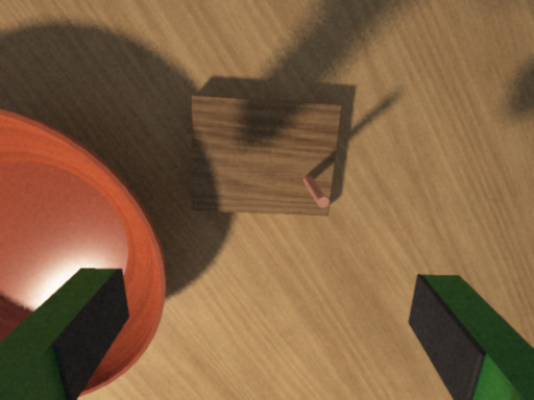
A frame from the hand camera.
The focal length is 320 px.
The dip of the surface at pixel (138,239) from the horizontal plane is 41 deg.
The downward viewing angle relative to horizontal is 72 deg.
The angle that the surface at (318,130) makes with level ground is 0 deg.
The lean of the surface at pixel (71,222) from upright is 90 deg.
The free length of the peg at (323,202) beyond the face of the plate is 40 millimeters.
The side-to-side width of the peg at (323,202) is 5 millimeters.
